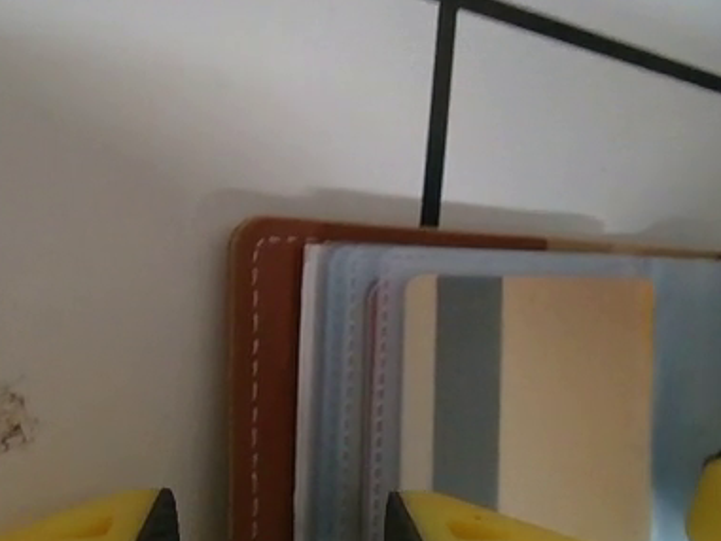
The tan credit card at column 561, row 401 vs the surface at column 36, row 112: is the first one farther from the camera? yes
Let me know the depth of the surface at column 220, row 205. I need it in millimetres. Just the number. 101
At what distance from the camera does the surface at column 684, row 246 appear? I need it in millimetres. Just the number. 157
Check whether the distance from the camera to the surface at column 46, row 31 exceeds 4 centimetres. yes
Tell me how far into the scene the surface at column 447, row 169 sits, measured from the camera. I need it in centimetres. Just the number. 12.3
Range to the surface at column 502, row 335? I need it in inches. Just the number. 4.7
